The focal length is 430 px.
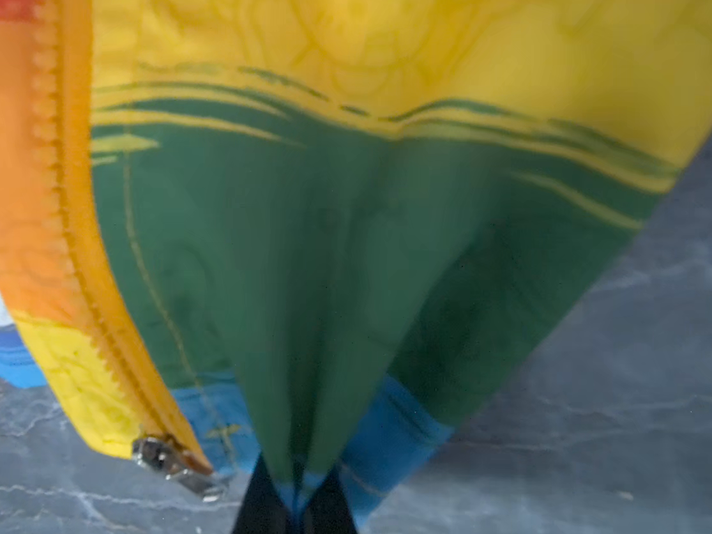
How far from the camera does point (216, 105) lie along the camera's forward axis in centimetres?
6.9

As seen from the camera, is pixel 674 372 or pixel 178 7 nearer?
pixel 178 7

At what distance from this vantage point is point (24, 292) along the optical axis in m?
0.086

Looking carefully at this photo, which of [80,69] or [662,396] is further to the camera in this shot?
[662,396]

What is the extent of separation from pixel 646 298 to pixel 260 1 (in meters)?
0.085

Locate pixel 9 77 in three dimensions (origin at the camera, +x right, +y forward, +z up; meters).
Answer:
(-0.060, 0.063, 0.030)

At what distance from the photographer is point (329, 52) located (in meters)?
0.066

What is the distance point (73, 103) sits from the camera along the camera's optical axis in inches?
2.61

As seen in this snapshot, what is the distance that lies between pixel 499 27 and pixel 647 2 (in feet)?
0.068

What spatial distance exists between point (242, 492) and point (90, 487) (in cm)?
8.0

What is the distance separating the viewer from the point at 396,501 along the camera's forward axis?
4.50 inches

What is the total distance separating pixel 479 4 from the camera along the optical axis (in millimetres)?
64

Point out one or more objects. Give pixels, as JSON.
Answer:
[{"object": "jacket", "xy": [336, 238]}]

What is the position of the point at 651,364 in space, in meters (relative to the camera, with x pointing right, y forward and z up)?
(0.055, 0.095, -0.017)

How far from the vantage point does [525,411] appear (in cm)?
10.1

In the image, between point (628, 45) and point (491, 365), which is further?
point (491, 365)

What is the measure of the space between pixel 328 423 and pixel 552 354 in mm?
47

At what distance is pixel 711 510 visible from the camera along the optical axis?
0.106m
